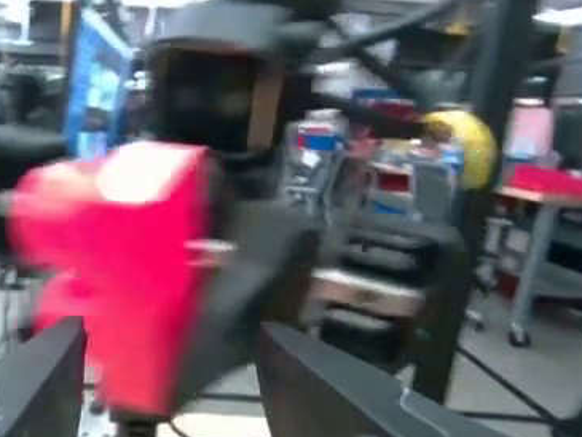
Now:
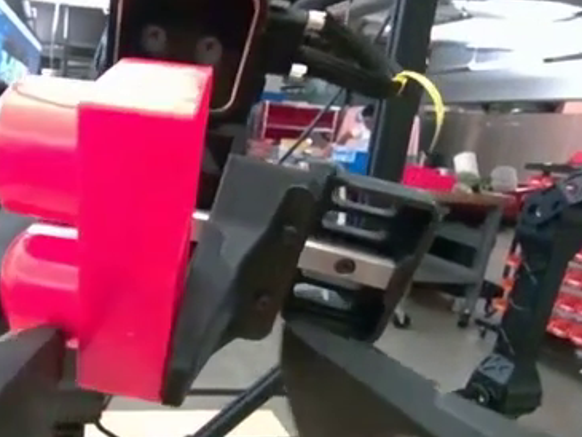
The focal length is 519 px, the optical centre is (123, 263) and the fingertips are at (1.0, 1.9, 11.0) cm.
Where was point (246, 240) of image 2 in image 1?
[253, 278]
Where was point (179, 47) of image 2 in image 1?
[209, 103]
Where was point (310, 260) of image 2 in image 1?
[331, 292]
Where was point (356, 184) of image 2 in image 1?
[379, 223]
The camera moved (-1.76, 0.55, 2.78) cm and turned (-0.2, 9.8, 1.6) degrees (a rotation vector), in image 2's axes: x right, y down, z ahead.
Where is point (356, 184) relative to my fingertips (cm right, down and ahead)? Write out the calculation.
In image 1: (379, 223)
Lens distortion: small
Without the rotation = (379, 223) rotated by (0.2, -9.8, -1.6) degrees = (275, 218)
Disparity in x = 275 − 356 = -81 px
Pixels from centre = 275 − 123 = 152 px
Depth = (focal length × move right − pixels from centre × move ahead) / disparity = (519 × (-1.76) − 152 × 2.78) / (-81) = (-913.44 − 422.56) / (-81) = -1336 / (-81) = 16.5 cm
Right of the camera = (x − centre x) × depth / focal length = (356 − 123) × 16.5 / 519 = 7.4 cm
Down from the camera = (y − centre y) × depth / focal length = (184 − 263) × 16.5 / 519 = -2.5 cm
From the fingertips = (right, down, depth) − fingertips = (7.4, -2.5, 16.5) − (1.0, 1.9, 11.0) = (6.4, -4.4, 5.5) cm
Would closing now pinch that exact spot? no
